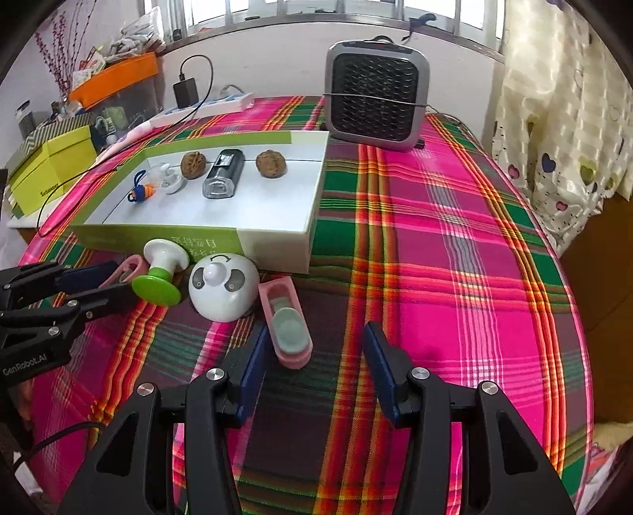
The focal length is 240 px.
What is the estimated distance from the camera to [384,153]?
0.825 feet

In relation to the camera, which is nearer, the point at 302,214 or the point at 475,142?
the point at 302,214

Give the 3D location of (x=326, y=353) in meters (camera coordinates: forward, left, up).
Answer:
(0.120, -0.006, -0.045)

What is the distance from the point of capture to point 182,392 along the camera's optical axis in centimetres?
6.6

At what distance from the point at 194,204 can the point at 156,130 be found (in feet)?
1.301

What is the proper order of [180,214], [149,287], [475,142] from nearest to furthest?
[149,287]
[180,214]
[475,142]

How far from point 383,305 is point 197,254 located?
0.120 m

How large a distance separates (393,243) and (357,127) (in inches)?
6.32

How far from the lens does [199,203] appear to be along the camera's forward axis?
19.8 cm

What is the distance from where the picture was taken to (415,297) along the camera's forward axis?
0.138 metres

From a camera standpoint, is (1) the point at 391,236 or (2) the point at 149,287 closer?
(2) the point at 149,287

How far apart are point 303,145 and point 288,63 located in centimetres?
43.0

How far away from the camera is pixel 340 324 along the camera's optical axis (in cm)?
13.0

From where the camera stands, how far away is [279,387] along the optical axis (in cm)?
10.9

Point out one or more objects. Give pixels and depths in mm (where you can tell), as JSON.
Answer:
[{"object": "grey fan heater", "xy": [376, 103], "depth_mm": 214}, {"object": "yellow-green box", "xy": [52, 166]}, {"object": "white-and-green panda toy", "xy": [222, 285], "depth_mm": 122}, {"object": "grey disc", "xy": [287, 329], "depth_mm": 106}, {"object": "green-and-white box lid", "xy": [277, 245], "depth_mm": 131}]

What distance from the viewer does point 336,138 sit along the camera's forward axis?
269 mm

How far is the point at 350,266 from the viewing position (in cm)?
15.3

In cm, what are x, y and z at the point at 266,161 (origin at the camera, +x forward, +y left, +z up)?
(20.0, 4.3, 9.3)
